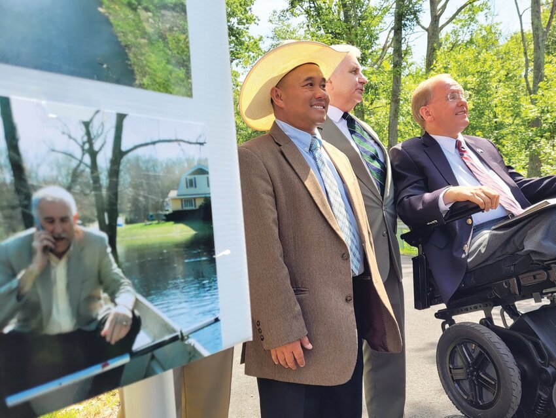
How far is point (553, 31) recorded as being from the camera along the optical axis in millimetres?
20516

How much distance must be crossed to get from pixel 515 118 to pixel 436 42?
4506 mm

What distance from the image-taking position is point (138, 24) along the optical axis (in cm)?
69

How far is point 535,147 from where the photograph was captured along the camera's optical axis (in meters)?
11.5

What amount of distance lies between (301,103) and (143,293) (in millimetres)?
1396

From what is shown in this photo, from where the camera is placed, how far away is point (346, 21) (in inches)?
548

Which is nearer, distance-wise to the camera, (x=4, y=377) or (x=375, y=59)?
(x=4, y=377)

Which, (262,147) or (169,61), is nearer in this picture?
(169,61)

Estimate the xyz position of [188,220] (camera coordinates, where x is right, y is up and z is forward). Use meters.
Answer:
(-0.16, -0.02, 0.76)

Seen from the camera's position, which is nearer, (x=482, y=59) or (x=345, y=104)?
(x=345, y=104)

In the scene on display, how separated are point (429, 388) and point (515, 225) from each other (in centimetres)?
156

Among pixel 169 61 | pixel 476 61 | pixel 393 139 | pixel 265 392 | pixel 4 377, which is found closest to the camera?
pixel 4 377

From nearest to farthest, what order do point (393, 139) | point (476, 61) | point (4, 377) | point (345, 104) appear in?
point (4, 377)
point (345, 104)
point (393, 139)
point (476, 61)

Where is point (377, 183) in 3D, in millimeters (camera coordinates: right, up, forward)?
(577, 150, 2479)

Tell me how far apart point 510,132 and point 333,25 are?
772 cm

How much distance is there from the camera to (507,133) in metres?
15.5

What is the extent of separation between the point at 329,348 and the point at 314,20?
44.9 feet

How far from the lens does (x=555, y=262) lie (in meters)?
2.06

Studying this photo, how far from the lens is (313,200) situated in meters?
1.71

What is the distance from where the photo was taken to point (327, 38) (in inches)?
513

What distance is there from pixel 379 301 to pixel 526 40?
25.8 m

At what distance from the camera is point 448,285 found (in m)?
2.35

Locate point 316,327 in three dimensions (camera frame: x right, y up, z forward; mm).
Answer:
(150, -458, 1644)
